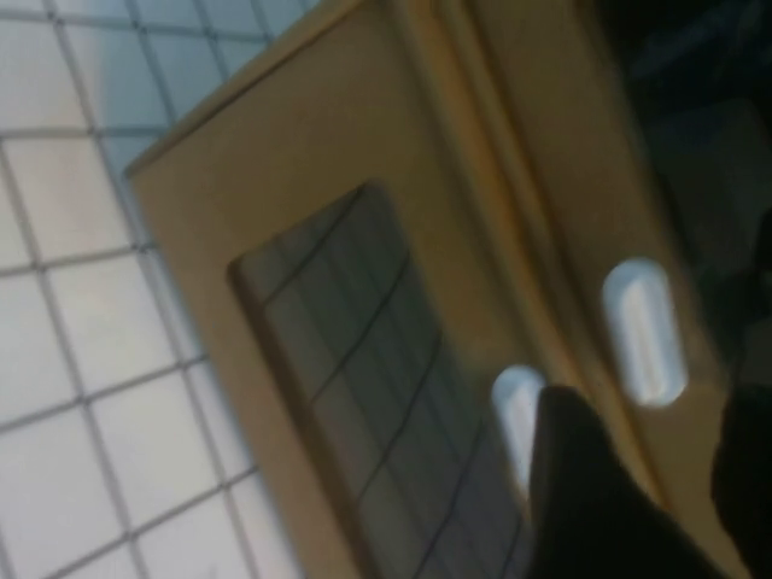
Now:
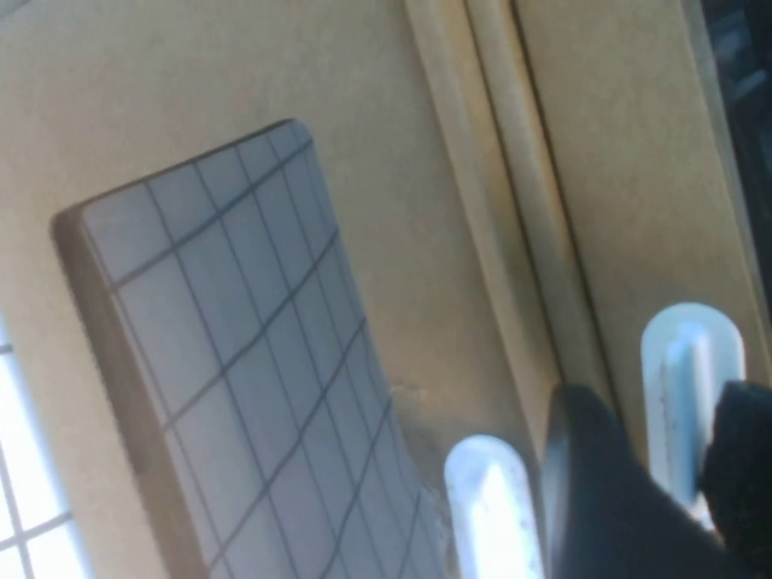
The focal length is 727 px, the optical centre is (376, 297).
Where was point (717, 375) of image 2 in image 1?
[648, 305]
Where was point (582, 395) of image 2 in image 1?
on the gripper
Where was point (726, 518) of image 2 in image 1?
on the gripper
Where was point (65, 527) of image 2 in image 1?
[253, 475]
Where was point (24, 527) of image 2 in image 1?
[227, 477]
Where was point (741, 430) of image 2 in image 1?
on the gripper
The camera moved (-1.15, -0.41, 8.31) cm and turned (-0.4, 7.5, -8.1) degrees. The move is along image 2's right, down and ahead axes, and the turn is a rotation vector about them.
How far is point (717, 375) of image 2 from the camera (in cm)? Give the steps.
Match in image 1: (648, 305)
Lens distortion: small
With the camera's turn undone = (648, 305) rotated by (0.4, -7.5, 8.1) degrees = (541, 330)
Parallax in x = 541 - 717 = -176 px
Pixels from centre = 541 - 376 = 165 px
Depth = (focal length * move right - pixels from centre * move ahead) / parallax = (727 * (-1.15) - 165 * 8.31) / (-176) = (-836.05 - 1371.15) / (-176) = -2207.2 / (-176) = 12.5 cm
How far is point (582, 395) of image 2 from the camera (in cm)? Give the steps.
Match in image 1: it moves with the camera, so can't triangulate
Depth by eye ~ 10.8 cm
